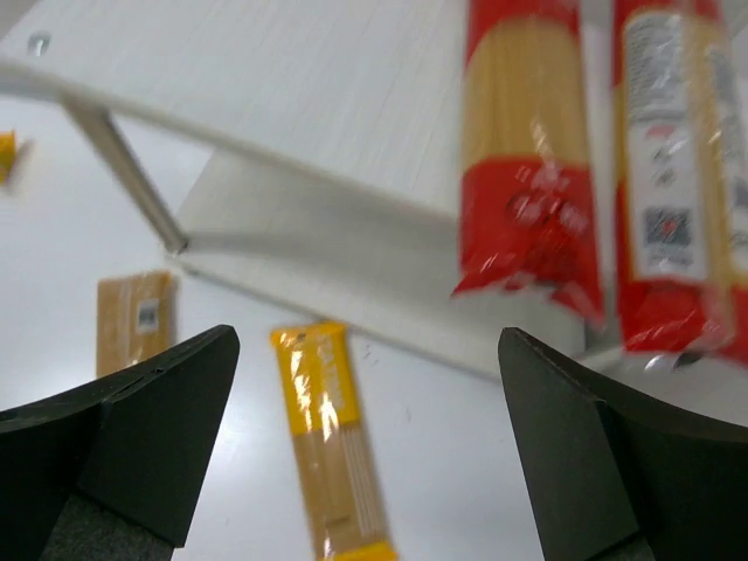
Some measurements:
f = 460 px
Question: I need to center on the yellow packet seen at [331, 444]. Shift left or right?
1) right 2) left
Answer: 2) left

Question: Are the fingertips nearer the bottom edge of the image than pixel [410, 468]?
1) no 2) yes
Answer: 1) no

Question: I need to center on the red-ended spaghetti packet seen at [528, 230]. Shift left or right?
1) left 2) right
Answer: 2) right

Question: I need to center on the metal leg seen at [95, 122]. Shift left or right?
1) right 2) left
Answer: 2) left

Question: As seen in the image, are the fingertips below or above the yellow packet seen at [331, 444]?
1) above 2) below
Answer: 1) above

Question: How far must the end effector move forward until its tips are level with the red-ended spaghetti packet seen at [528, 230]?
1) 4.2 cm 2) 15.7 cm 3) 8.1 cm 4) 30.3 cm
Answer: 3) 8.1 cm

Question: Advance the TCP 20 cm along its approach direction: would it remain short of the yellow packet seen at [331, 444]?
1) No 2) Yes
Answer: 1) No

